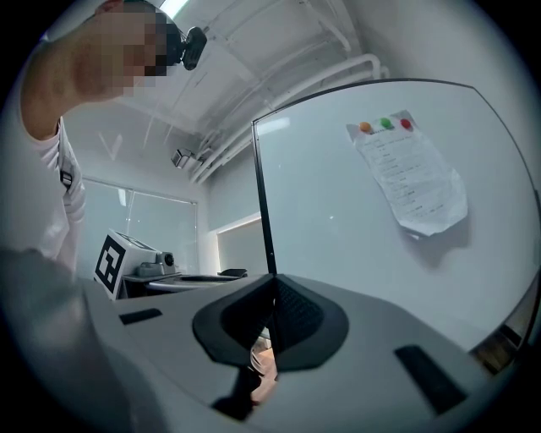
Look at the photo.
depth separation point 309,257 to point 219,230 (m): 2.02
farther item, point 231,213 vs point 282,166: point 231,213
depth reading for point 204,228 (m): 2.29
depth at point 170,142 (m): 2.05
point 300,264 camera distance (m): 0.25
